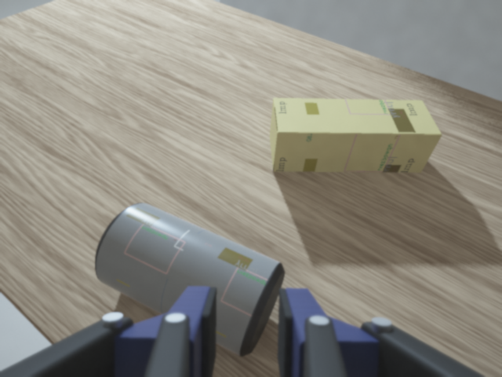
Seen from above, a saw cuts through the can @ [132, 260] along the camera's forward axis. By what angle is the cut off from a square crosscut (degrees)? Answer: 26 deg
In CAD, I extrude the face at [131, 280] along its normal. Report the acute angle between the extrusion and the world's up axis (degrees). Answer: 60 deg
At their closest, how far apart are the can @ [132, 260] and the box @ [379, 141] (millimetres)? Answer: 119 millimetres
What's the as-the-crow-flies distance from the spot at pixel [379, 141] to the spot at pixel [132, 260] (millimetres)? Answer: 249 millimetres
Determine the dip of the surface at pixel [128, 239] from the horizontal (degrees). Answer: 18 deg
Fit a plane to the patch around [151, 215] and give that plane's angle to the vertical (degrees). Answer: 64 deg
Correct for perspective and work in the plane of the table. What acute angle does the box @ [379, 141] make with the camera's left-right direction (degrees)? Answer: 1 deg
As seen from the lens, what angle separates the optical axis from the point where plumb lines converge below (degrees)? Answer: 41 deg
